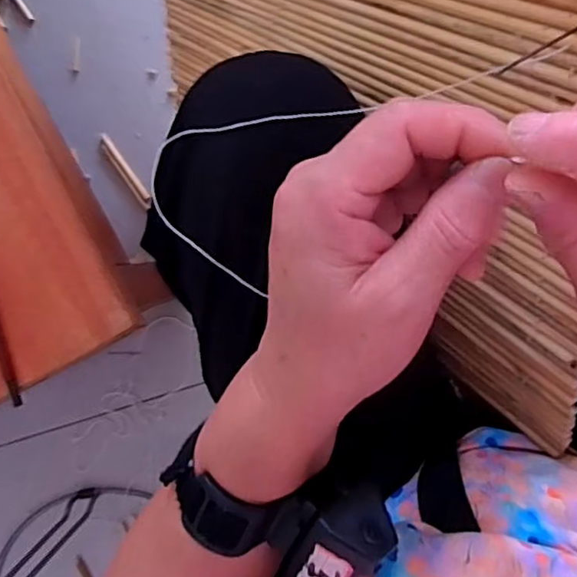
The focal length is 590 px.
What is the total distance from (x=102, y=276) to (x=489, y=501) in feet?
1.151

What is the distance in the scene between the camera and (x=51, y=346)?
0.524m

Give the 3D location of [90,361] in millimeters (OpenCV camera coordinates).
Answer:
(-245, 91, 755)

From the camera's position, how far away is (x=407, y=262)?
18.5 centimetres

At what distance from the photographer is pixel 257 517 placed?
262mm

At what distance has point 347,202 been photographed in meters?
0.182

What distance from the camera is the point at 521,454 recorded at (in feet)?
1.175

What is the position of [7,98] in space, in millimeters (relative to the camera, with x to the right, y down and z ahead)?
(-237, -162, 511)

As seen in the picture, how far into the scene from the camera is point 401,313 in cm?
18.7

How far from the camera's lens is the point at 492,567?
29.1 cm

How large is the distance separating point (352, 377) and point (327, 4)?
0.850ft

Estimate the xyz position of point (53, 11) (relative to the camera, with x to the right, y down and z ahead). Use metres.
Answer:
(-0.289, -0.344, 0.744)

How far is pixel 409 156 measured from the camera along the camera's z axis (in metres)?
0.181

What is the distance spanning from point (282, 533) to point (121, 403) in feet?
1.818

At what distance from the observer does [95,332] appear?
0.513 meters
